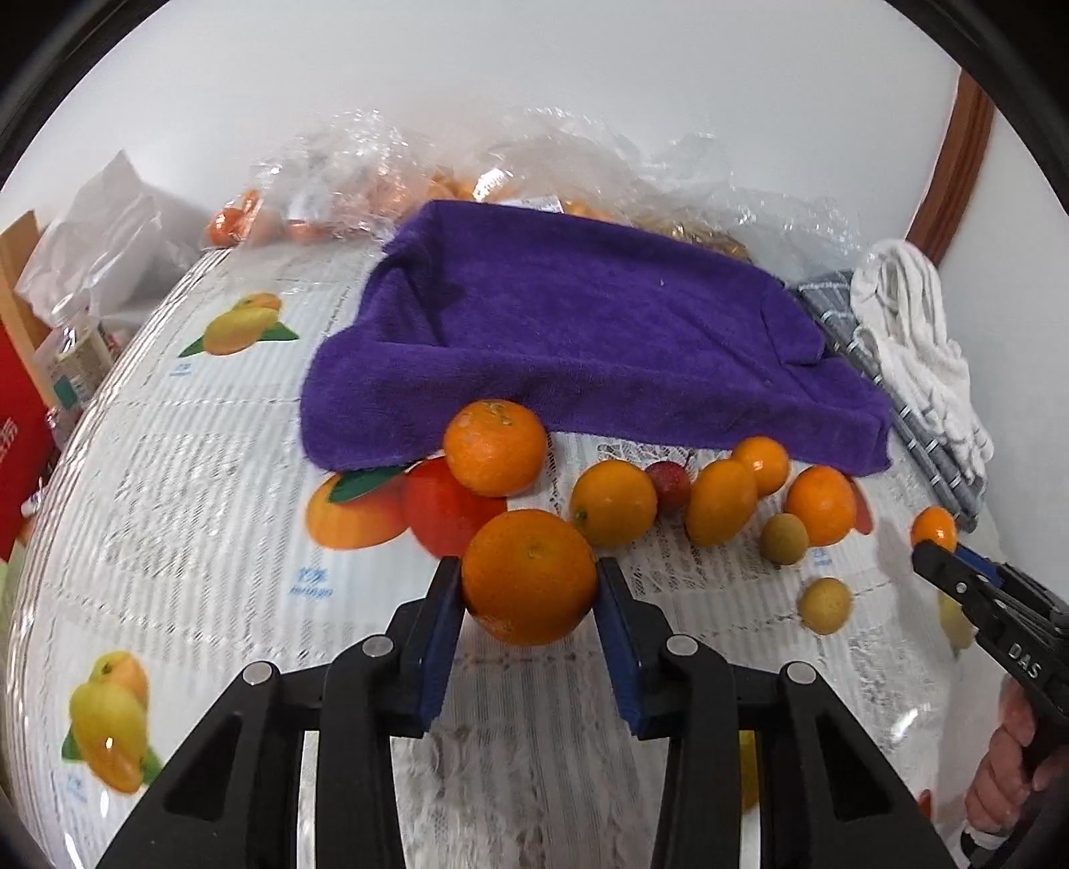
breadth of the orange at 528,577 - 3.6 cm
closer: the small red fruit at 669,478 or the orange at 528,577 - the orange
camera-to-purple towel at 614,330 distance - 25.0 cm
3D distance between the purple towel at 614,330 and the orange at 528,577 - 19.6 cm
